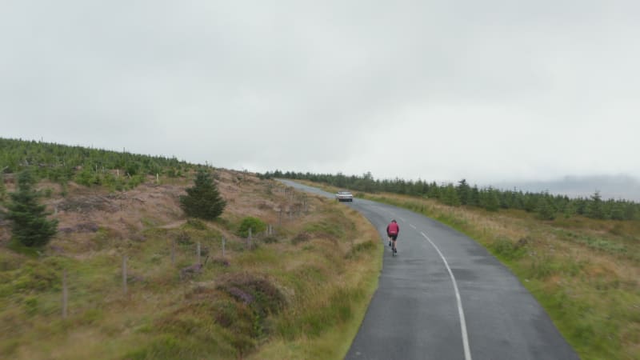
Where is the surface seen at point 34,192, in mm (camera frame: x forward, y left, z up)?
(14133, 12072, -525)

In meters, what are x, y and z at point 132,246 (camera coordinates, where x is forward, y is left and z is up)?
(15.45, 8.68, -3.09)

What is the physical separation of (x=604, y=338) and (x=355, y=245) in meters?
12.1

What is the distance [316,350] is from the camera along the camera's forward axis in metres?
7.70

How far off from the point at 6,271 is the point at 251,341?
8.96 metres

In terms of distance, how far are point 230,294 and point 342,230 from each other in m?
15.1

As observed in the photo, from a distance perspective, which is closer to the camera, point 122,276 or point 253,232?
point 122,276

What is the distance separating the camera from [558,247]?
1859cm

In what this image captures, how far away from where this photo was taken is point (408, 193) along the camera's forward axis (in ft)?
217

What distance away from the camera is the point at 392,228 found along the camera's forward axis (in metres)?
19.2

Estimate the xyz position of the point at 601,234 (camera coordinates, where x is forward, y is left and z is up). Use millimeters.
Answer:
(44156, -37187, -7141)

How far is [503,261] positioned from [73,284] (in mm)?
18418

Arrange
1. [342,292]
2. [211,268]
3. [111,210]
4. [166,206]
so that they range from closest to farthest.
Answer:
[342,292]
[211,268]
[111,210]
[166,206]

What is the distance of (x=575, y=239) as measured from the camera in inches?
1229

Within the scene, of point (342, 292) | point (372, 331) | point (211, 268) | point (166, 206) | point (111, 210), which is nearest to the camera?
point (372, 331)

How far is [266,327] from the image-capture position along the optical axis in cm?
894

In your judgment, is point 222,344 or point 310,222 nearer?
point 222,344

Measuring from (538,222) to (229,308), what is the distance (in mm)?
54582

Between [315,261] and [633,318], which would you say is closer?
[633,318]

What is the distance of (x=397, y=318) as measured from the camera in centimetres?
971

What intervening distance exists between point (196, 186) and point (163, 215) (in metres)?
2.87

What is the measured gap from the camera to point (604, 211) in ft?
199

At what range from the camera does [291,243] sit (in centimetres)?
1819
